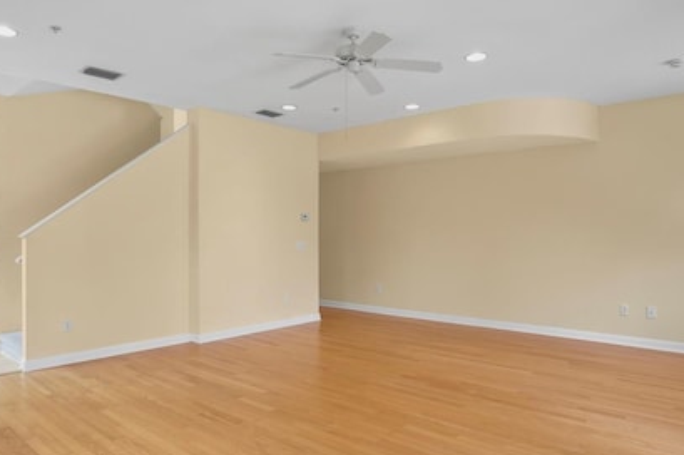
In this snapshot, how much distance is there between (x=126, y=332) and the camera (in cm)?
498

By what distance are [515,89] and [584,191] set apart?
69.9 inches

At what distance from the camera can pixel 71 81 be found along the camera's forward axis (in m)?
4.44

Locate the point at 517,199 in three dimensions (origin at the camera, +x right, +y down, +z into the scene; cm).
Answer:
(245, -38, 642)

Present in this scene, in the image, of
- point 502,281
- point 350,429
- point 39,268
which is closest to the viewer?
point 350,429

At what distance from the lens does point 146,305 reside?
5.16 m

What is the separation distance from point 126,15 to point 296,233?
4006 millimetres

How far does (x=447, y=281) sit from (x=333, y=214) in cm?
263

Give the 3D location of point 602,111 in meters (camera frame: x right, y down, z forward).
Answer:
(3.25, -1.45, 5.80)

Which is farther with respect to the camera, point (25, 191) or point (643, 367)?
point (25, 191)

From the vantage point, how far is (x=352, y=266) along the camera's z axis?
327 inches

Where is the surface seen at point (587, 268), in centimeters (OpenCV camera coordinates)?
(311, 52, 583)

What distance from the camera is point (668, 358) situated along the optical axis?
16.3 feet

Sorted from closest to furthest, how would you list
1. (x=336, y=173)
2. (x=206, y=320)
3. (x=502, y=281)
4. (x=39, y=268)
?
(x=39, y=268)
(x=206, y=320)
(x=502, y=281)
(x=336, y=173)

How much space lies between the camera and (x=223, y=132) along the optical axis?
578cm

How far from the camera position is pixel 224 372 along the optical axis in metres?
4.29

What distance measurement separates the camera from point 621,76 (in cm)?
472

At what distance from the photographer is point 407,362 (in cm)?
477

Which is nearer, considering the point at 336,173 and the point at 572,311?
the point at 572,311

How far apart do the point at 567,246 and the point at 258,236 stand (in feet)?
13.5

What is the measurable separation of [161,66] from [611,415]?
4725 millimetres

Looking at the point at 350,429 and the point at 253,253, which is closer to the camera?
the point at 350,429

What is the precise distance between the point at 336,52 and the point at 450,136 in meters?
2.65
